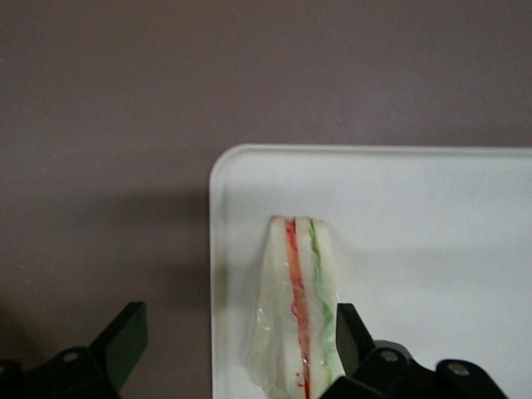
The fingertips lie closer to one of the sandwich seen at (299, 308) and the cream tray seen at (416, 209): the sandwich.
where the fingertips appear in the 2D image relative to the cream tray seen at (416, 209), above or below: Below.
